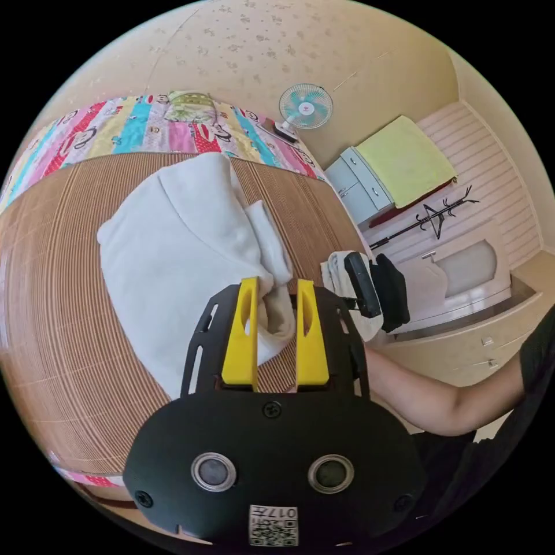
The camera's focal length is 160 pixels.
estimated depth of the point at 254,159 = 695 millimeters
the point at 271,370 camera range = 409 millimeters
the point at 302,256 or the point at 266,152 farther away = The point at 266,152
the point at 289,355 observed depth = 454 millimeters
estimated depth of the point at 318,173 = 1074 millimeters
